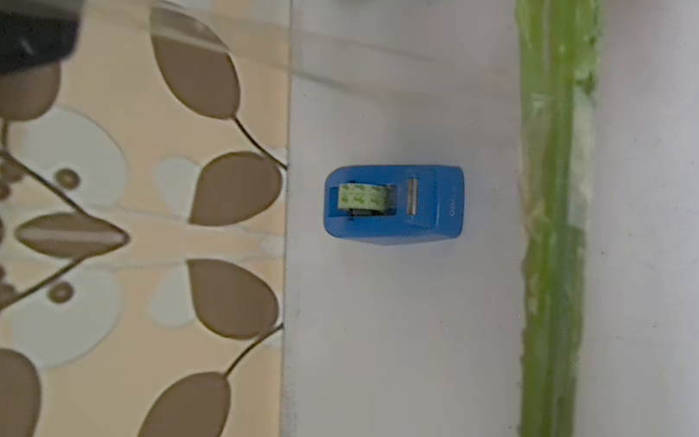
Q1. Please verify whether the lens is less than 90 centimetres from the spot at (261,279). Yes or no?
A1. Yes

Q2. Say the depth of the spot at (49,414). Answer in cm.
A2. 56.8 centimetres

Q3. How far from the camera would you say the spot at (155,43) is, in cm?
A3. 63.0 centimetres

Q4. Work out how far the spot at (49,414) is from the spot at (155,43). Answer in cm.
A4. 31.3 centimetres

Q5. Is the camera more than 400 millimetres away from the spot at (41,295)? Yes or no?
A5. Yes

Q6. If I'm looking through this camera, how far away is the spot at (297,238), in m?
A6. 0.638 metres

